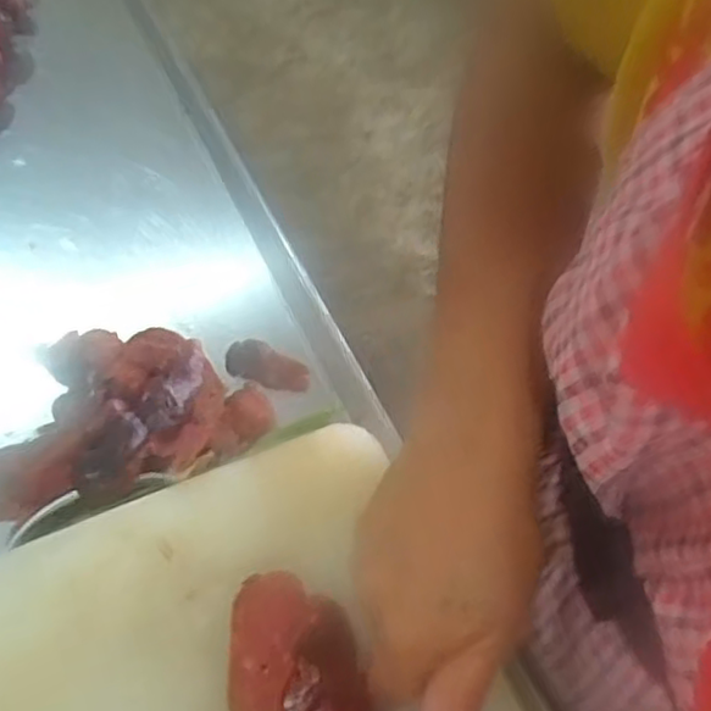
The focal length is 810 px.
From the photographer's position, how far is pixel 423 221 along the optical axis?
189.3 cm

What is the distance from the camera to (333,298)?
1.713 m

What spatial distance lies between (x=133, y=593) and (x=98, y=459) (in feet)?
0.256

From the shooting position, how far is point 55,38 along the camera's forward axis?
74.9 centimetres

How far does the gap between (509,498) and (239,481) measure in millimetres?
161

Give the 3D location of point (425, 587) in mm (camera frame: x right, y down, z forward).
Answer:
(26, 87, 302)

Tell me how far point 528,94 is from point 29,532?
317 millimetres

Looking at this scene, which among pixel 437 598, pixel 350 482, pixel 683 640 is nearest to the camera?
pixel 683 640

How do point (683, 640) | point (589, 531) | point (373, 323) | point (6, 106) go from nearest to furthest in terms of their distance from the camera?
1. point (683, 640)
2. point (589, 531)
3. point (6, 106)
4. point (373, 323)

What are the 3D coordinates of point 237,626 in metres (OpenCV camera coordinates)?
(-0.051, 0.116, 0.347)

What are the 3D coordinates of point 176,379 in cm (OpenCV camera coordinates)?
(-10.0, 1.4, 45.7)

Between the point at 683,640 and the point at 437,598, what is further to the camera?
the point at 437,598

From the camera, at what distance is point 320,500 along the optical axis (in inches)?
15.99

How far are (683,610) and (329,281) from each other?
1537mm

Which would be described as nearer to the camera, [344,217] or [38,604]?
[38,604]

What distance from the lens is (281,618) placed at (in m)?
0.346

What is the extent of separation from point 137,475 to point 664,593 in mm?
271

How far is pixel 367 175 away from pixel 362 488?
173.4 centimetres

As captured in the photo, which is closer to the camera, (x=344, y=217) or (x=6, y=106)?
(x=6, y=106)

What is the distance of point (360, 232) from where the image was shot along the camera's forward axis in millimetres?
1888

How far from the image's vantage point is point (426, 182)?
1968 millimetres

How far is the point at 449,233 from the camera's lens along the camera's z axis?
350mm

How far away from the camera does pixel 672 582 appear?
26.5 cm
